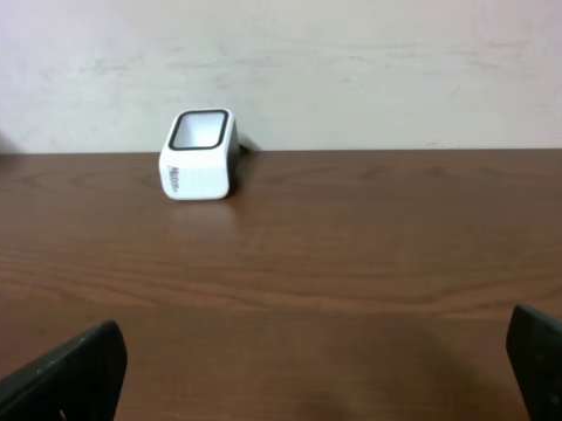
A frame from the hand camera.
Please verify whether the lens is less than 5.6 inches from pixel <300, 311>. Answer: Nope.
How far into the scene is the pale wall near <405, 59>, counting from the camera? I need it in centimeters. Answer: I'd estimate 50.8 centimeters.
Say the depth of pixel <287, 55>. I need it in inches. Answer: It's 21.0 inches away.
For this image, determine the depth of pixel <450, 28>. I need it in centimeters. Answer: I'd estimate 47.8 centimeters.
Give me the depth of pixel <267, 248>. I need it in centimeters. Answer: Around 40.0 centimeters.
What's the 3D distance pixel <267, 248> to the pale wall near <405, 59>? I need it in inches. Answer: About 12.9 inches, straight-line.
